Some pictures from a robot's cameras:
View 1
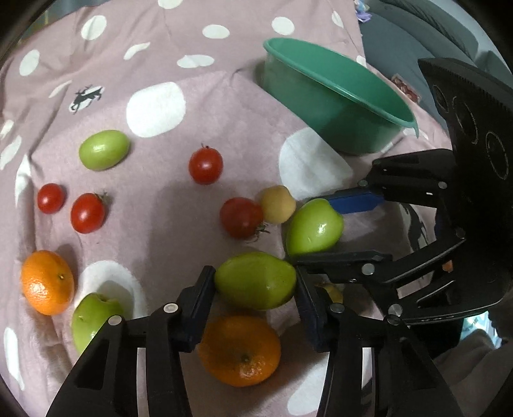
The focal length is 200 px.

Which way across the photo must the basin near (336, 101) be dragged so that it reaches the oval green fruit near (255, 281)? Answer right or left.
Left.
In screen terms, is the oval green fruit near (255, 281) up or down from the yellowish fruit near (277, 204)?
Down.
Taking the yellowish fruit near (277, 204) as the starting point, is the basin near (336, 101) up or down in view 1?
Up.
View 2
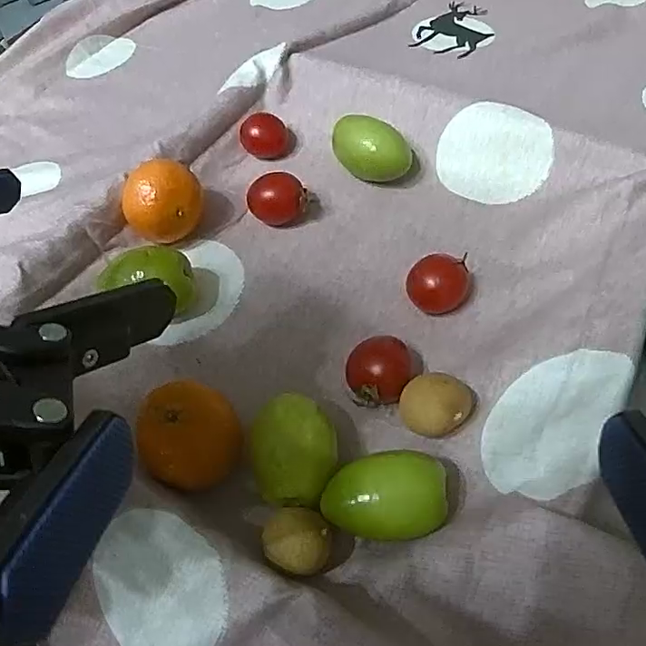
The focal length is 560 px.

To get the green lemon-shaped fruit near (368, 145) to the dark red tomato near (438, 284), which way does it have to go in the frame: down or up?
Down.
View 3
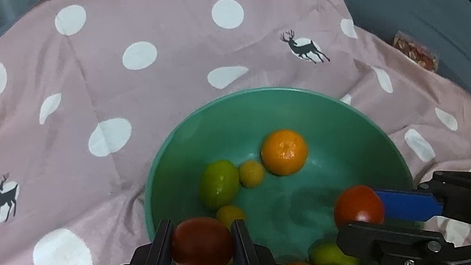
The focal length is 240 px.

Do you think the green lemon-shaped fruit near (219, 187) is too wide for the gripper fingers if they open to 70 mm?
No.
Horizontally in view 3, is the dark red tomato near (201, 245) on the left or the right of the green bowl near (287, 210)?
Left.
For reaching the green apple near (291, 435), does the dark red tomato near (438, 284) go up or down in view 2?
Down.
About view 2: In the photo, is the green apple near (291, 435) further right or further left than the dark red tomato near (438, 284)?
Left.
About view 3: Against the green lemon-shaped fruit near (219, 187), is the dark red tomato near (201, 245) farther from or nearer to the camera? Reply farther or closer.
Closer.
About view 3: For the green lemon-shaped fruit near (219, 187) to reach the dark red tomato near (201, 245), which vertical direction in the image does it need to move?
Down.
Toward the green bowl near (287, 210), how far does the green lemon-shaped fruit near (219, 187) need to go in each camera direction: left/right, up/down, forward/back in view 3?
Right by 67 mm / down by 24 mm / forward by 9 mm.
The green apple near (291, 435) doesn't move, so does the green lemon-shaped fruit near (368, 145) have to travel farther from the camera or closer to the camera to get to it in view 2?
Closer.
